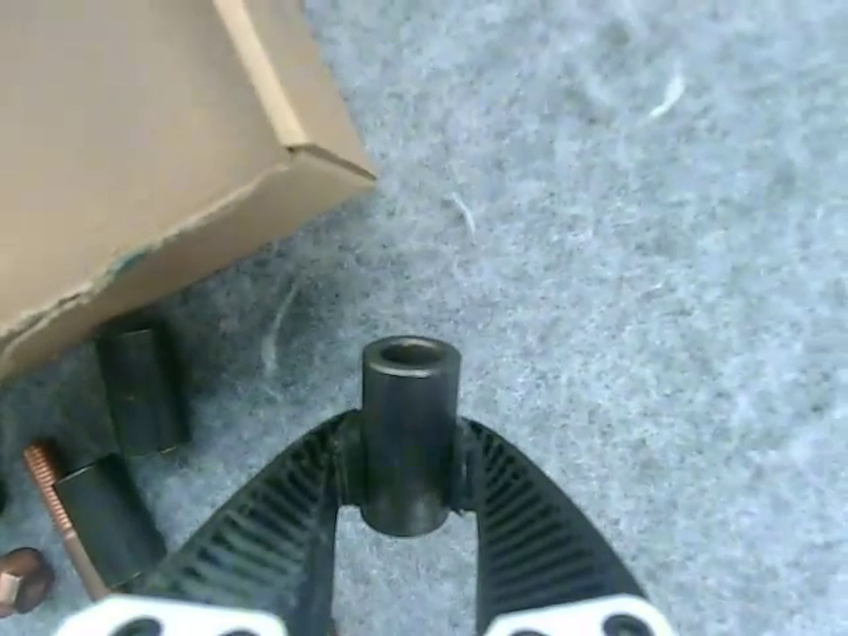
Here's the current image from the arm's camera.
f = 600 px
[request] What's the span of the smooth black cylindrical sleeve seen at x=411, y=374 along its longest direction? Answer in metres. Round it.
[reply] Somewhere around 0.04 m.
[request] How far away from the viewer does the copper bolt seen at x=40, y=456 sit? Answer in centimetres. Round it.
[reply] Depth: 18 cm.
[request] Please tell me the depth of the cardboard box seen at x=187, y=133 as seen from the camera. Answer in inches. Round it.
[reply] Roughly 6 in.
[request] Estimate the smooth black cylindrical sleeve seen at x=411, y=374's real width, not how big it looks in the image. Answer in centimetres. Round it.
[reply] I'd say 2 cm.
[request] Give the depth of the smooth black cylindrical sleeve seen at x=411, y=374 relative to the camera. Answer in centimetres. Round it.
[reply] Depth: 11 cm.
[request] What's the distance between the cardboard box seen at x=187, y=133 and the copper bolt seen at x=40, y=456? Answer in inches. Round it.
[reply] Around 4 in.
